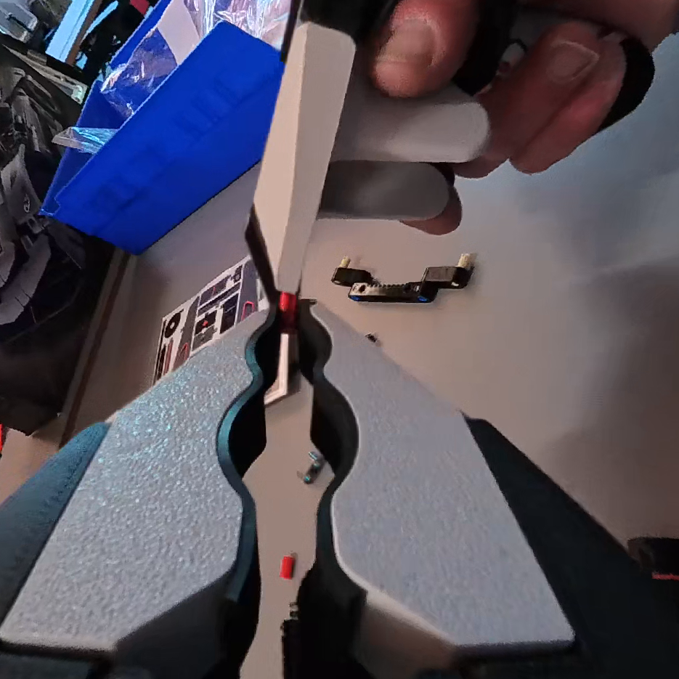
Operator: Estimate the distance between the camera and point (125, 253). [centimeters]
Robot: 63.9 cm
Operator: What's the depth to point (621, 454)? [centimeters]
Robot: 20.3 cm
Operator: distance point (621, 454) and point (19, 62)
[centimeters]
Robot: 73.1 cm
